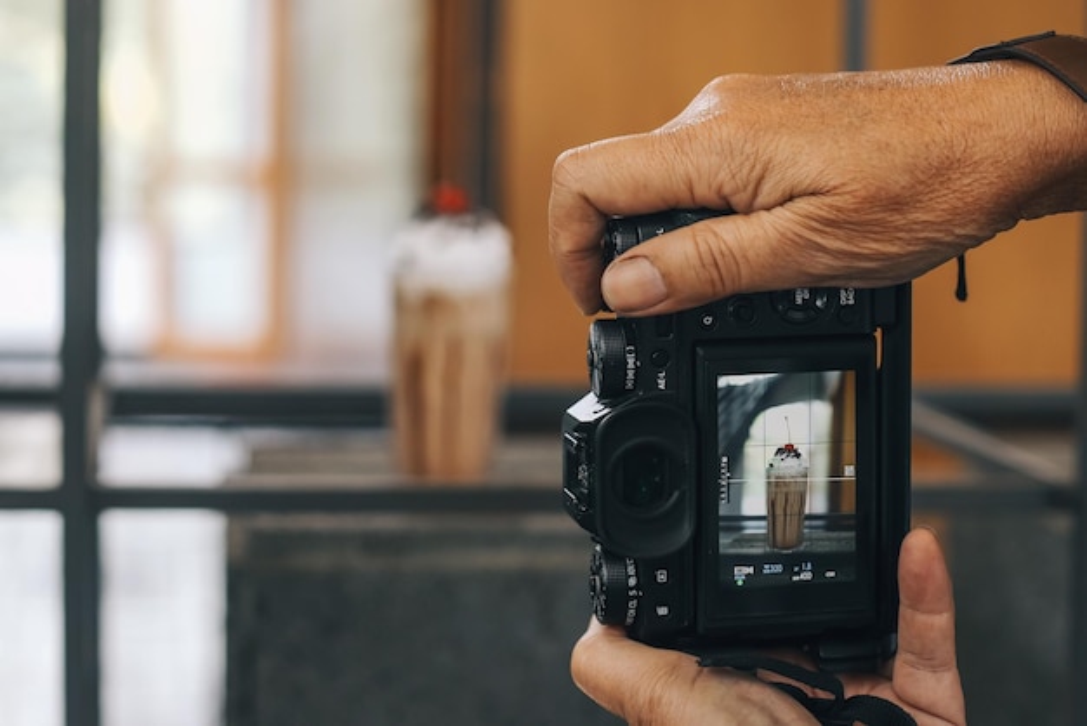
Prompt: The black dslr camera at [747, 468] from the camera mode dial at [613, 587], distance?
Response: Around 5.8 cm

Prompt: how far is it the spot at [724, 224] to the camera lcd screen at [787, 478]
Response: Around 8.9 cm

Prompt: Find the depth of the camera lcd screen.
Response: Around 76.7 cm

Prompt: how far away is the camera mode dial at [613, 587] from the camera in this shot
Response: Around 76.7 cm

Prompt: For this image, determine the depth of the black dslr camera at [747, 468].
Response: Around 76.3 cm

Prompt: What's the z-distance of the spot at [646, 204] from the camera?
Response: Around 73.7 cm

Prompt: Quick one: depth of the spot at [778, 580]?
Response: Around 77.6 cm

